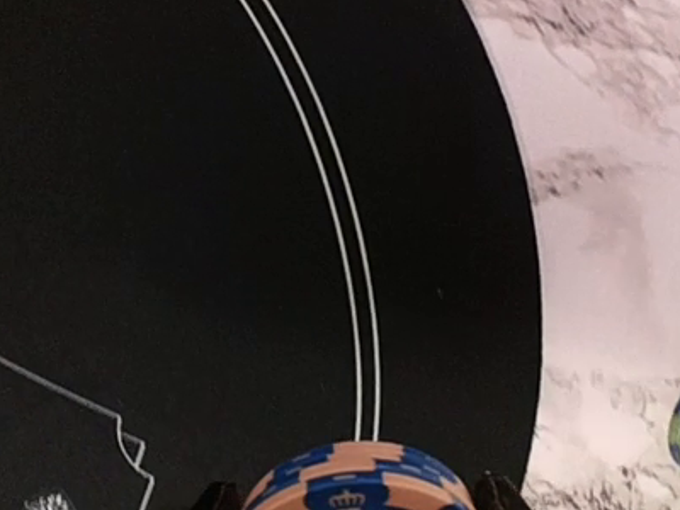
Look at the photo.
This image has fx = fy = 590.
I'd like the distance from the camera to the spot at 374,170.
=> That's 14.7 centimetres.
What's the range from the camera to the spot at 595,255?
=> Close to 15.7 centimetres.
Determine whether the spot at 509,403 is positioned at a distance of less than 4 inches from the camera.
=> no
